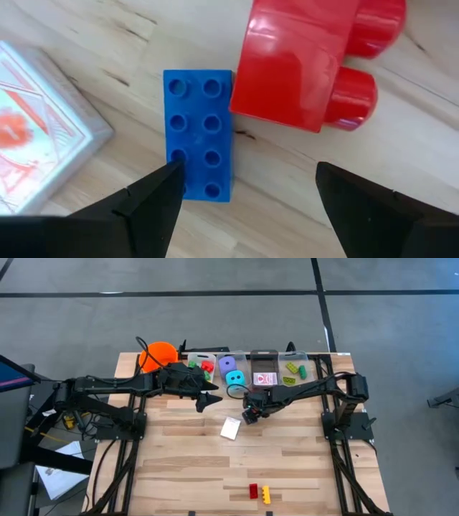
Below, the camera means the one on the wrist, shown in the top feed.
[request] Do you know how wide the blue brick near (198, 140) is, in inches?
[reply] Looks like 1.2 in.
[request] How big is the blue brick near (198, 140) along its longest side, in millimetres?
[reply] It comes to about 60 mm.
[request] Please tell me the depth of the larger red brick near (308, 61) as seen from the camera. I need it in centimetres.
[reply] That's 8.4 cm.
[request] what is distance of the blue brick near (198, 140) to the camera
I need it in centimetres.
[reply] 10.7 cm, roughly.
